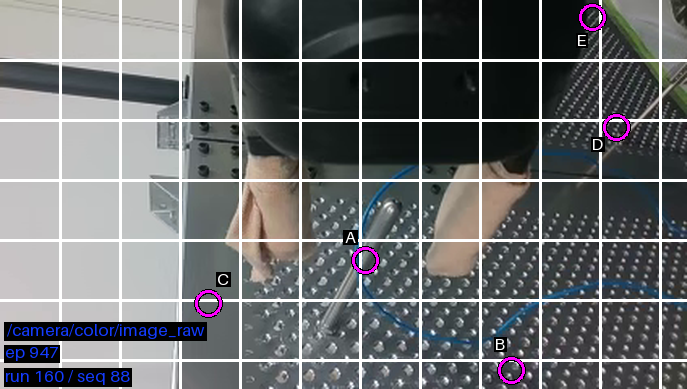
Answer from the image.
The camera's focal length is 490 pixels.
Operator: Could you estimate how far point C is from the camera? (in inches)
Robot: 14.9 inches.
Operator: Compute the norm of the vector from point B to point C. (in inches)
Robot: 10.1 inches.
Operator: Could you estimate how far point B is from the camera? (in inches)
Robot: 16.5 inches.
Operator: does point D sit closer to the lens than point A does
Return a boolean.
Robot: False
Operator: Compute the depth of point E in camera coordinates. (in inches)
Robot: 38.4 inches.
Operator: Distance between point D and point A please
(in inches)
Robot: 23.1 inches.
